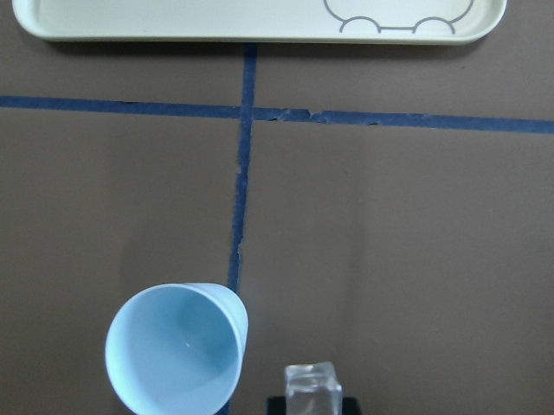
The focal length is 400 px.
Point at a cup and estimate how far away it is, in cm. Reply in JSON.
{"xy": [176, 341], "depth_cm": 29.1}
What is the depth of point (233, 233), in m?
0.304
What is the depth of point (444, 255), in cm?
29.1
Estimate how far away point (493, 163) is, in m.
0.292
